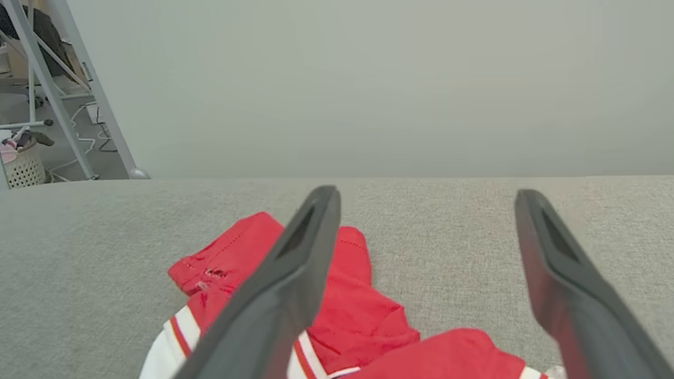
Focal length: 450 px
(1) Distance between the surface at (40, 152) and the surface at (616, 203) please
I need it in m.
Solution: 2.059 m
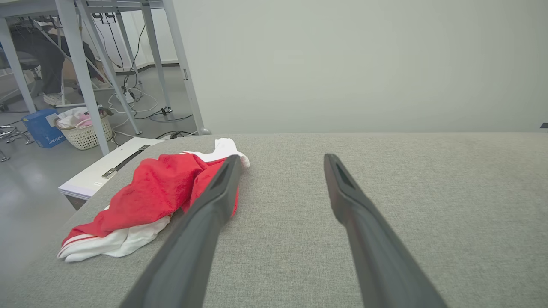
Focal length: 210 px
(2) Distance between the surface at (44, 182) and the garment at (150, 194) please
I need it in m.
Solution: 1.200 m
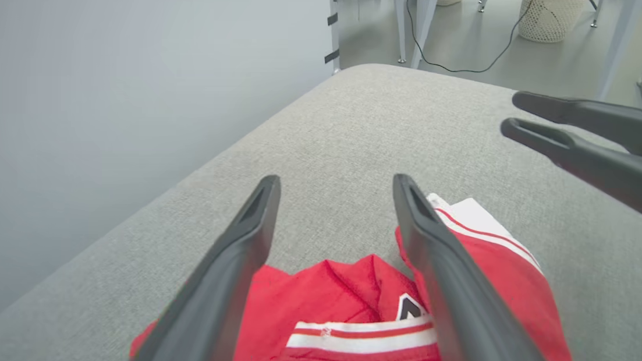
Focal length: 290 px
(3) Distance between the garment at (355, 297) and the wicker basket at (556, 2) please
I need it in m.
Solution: 2.409 m
